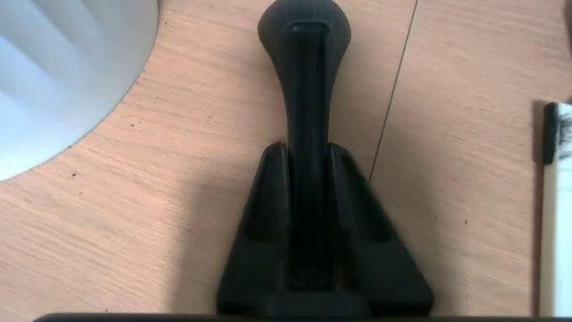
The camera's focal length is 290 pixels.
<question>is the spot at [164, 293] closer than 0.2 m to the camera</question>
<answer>Yes.</answer>
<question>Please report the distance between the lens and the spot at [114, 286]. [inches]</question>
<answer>5.5 in.</answer>
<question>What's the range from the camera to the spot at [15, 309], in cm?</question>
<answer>13.7 cm.</answer>
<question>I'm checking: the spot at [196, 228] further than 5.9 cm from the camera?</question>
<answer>Yes.</answer>
